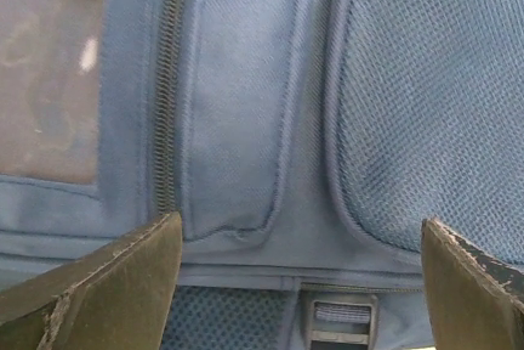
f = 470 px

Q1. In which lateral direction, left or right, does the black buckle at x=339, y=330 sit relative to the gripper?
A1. Right.

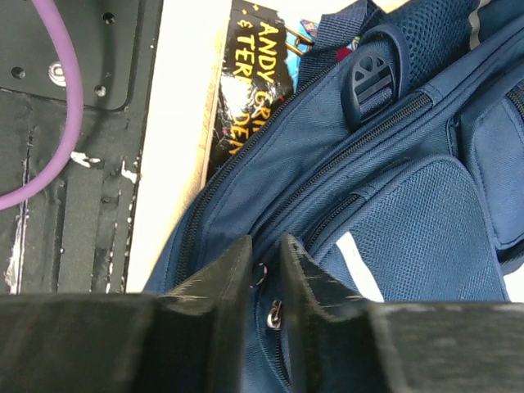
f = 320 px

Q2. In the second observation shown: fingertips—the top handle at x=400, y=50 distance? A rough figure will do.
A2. 13 cm.

